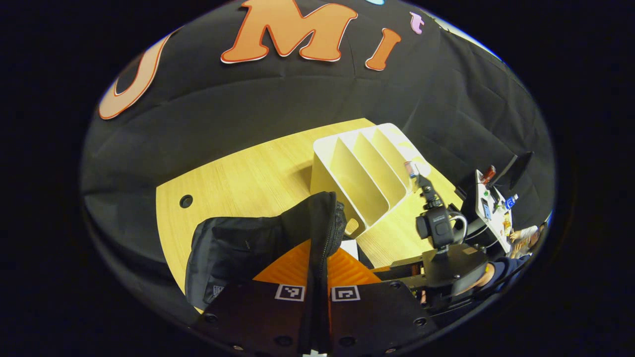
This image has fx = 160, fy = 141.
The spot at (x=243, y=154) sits 0.563 m from the camera.
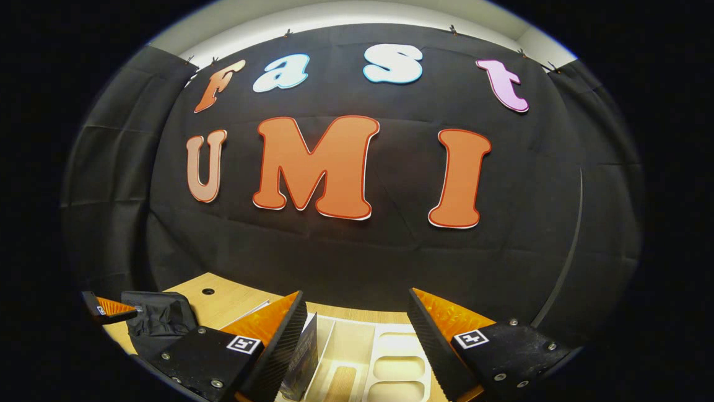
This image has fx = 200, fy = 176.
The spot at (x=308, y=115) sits 0.542 m from the camera.
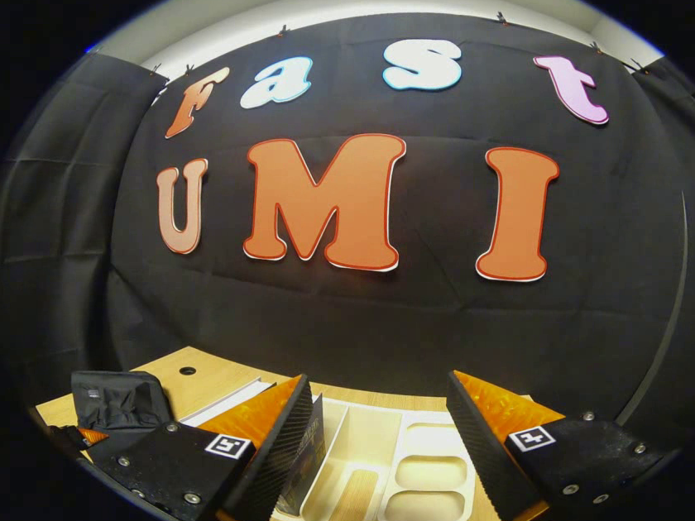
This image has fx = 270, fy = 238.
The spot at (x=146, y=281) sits 0.826 m from the camera.
